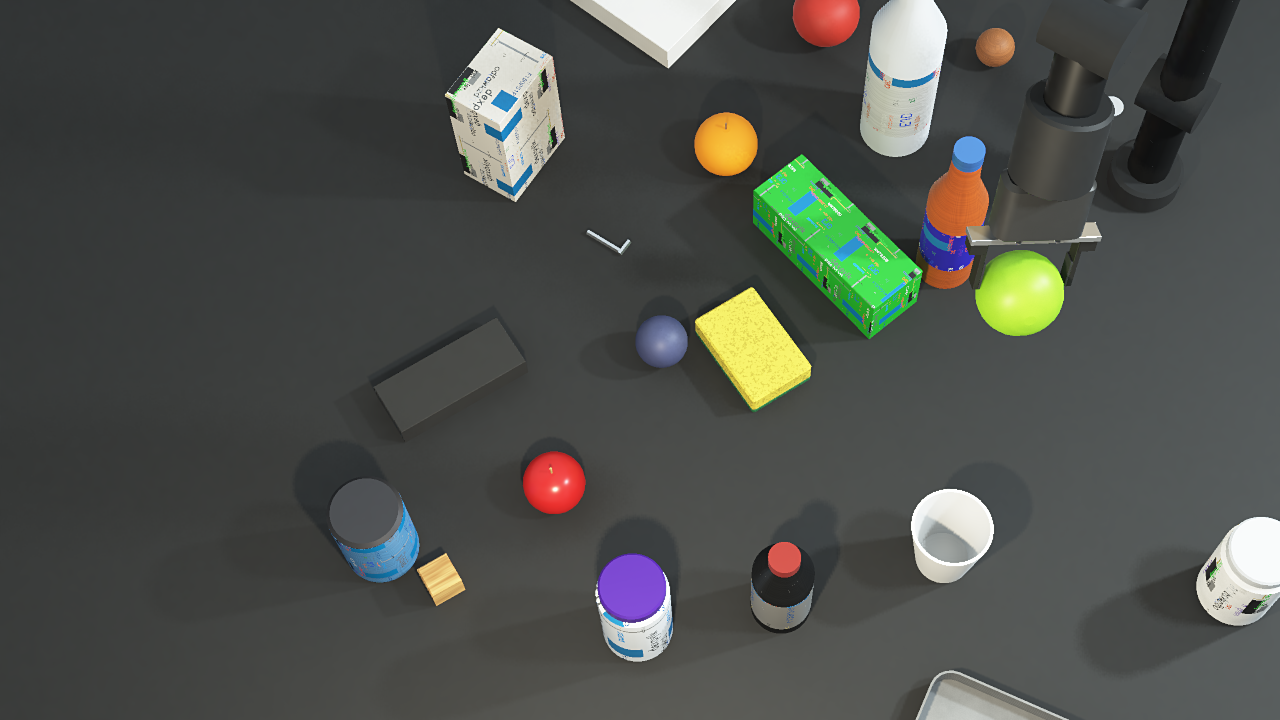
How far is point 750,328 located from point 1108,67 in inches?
23.58

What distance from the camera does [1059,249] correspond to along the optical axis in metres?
1.966

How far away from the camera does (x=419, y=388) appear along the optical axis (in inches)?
74.75

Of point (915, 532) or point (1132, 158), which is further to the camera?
point (1132, 158)

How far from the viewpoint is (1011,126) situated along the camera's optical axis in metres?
2.033

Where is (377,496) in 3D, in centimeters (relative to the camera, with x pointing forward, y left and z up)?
(176.2, 25.1, -13.0)

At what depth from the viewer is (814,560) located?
72.12 inches

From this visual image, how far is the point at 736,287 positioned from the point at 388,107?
0.453 meters

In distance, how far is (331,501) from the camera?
5.783 ft

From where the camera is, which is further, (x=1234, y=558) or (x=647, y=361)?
(x=647, y=361)

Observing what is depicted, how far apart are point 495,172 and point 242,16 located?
0.396 meters

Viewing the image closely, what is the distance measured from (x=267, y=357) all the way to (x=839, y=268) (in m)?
0.608

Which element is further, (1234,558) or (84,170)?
(84,170)

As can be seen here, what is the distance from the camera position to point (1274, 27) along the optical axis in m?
2.073

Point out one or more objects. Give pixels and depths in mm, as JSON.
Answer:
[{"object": "box", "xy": [836, 246], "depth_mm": 1899}]

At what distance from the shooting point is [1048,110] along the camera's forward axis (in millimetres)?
1454

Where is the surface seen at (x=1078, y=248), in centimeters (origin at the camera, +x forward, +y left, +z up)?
(157.3, -37.4, 9.5)

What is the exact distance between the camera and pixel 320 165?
2050 mm
